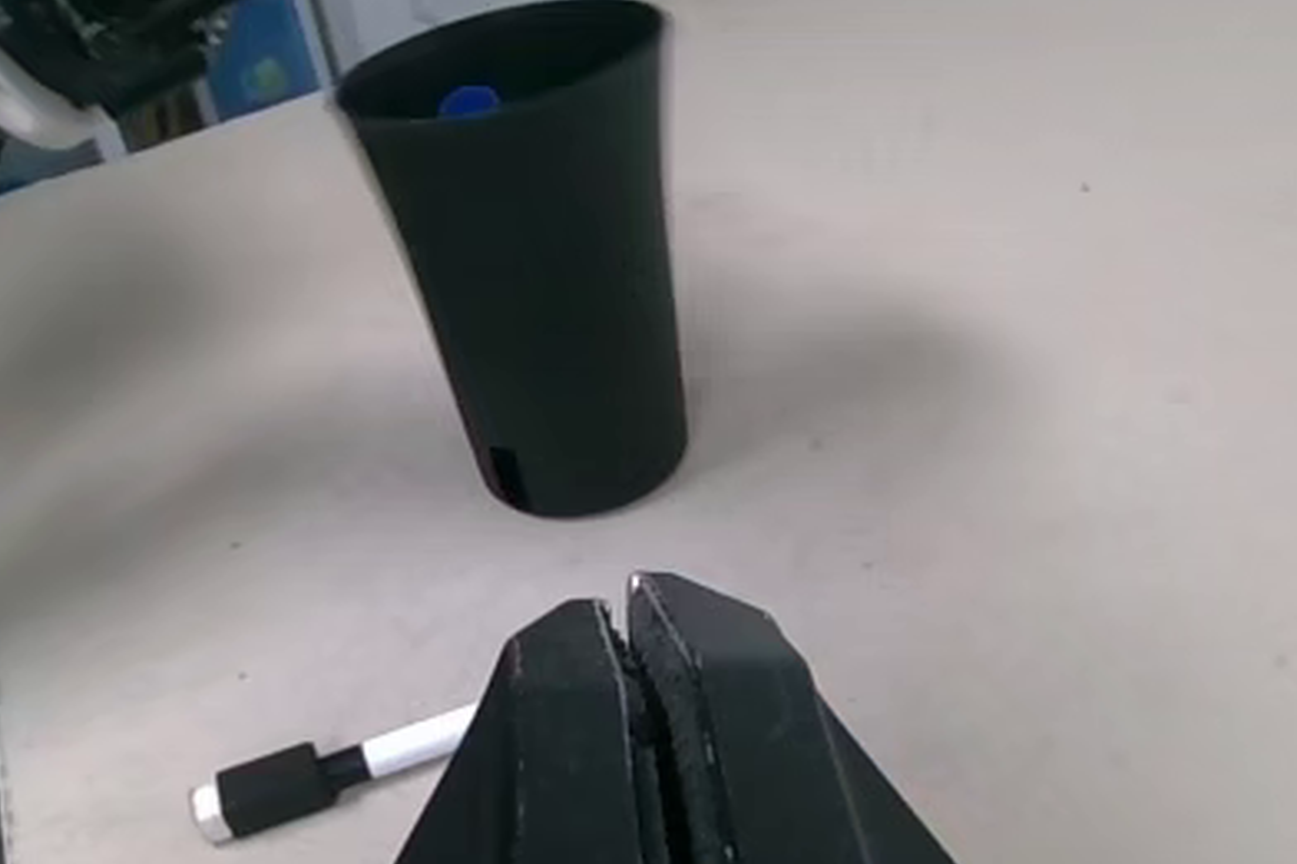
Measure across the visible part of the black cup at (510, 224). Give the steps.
Physical size ~ 13.1 cm
Endpoints: (498, 10), (526, 509)
Size in pixels = sqrt((526 - 498)**2 + (509 - 10)**2) = 500 px
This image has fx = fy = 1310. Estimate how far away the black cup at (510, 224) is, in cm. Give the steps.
Depth = focal length * physical size / size in pixels = 1310 * 13.1 / 500 = 34.3 cm
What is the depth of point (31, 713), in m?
0.344
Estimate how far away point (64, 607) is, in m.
0.378
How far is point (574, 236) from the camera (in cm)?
29.8
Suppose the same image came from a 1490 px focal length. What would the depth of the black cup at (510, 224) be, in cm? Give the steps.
Depth = focal length * physical size / size in pixels = 1490 * 13.1 / 500 = 39.0 cm
